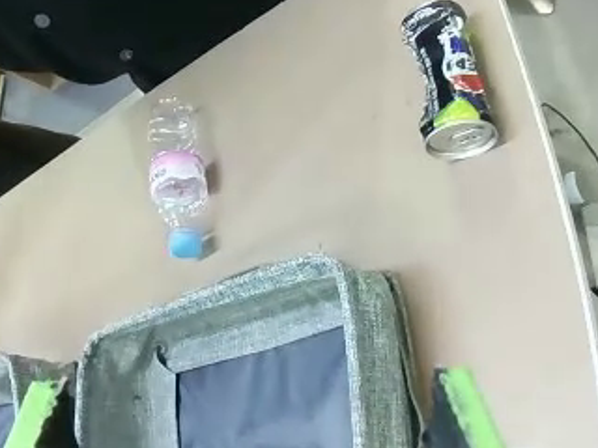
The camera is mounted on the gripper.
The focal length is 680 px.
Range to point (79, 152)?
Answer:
0.848 m, roughly.
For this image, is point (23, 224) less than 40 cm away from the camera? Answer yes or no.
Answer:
no
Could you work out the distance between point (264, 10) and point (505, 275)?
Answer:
Just about 0.393 m.
